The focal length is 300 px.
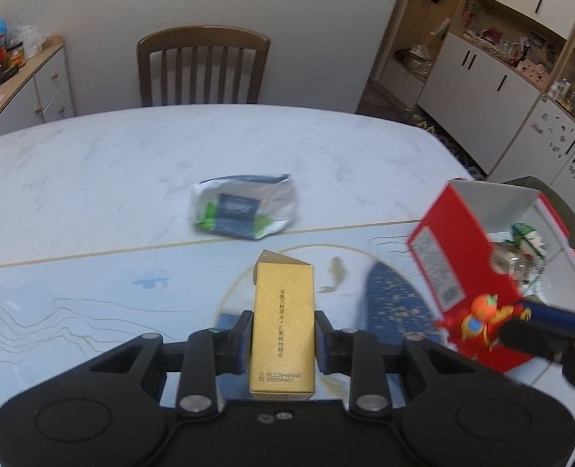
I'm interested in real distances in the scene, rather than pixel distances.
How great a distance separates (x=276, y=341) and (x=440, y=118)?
2.616 m

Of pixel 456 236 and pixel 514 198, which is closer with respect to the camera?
pixel 456 236

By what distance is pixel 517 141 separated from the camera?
152.7 cm

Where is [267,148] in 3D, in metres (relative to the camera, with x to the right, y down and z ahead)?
(-0.030, -0.127, 0.437)

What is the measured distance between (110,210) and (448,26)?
2.777m

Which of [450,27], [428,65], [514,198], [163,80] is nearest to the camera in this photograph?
[514,198]

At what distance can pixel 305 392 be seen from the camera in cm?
11.9

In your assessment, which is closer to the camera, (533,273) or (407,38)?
(533,273)

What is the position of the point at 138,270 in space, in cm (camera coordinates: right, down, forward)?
(-14.8, 3.5, 27.2)

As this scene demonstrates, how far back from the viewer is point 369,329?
28.3cm

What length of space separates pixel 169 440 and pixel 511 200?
50.1cm

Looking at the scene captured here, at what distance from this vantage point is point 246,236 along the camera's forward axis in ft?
1.040

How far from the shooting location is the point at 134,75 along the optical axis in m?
0.916

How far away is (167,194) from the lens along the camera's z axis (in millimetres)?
342

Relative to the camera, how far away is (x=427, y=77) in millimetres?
2189

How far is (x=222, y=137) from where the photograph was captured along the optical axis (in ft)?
1.429

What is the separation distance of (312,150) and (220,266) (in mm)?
254

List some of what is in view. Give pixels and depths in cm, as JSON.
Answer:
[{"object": "table", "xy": [91, 166], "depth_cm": 34.7}, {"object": "gold box", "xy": [282, 327], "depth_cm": 13.7}]
